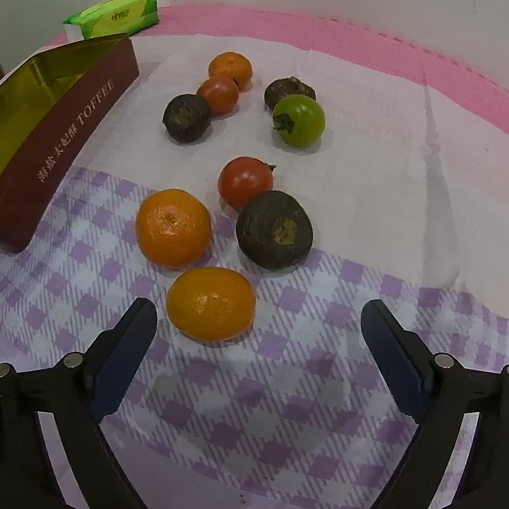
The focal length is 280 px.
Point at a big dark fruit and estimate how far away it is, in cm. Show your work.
Position in the image: (273, 226)
Endpoints: (249, 199), (297, 262)
Size in the image = sqrt((297 - 249)^2 + (262 - 199)^2) = 79 px
True size ≈ 3.9 cm
Distance = focal length * true size / size in the image = 280 * 3.9 / 79 = 13.8 cm
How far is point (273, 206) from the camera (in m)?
0.139
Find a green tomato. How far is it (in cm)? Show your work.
Position in the image: (299, 118)
Endpoints: (282, 97), (315, 141)
Size in the image = sqrt((315 - 282)^2 + (141 - 97)^2) = 55 px
True size ≈ 3.7 cm
Distance = focal length * true size / size in the image = 280 * 3.7 / 55 = 18.8 cm
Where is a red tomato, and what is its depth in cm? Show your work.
Position in the image: (245, 176)
Endpoints: (220, 196), (266, 164)
Size in the image = sqrt((266 - 220)^2 + (196 - 164)^2) = 56 px
True size ≈ 3.1 cm
Distance = focal length * true size / size in the image = 280 * 3.1 / 56 = 15.5 cm
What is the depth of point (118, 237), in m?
0.158
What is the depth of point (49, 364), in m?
0.115
